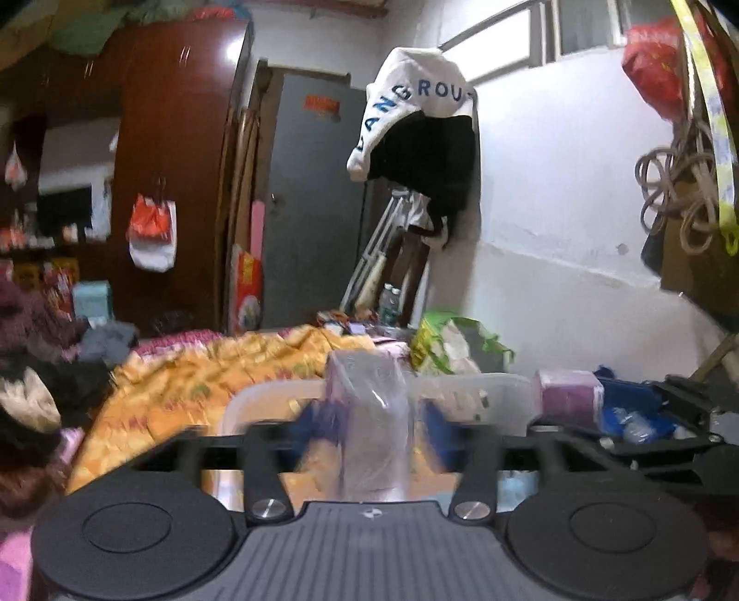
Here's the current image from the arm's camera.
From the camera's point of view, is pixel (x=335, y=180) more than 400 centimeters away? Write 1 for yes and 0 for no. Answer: 0
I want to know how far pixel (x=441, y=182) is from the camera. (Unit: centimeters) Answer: 116
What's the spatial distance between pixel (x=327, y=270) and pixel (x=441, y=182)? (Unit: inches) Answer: 64
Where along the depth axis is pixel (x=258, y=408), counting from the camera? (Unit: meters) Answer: 0.25
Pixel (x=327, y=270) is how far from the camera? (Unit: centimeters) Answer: 268
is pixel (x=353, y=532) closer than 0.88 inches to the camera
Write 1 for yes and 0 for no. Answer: 0
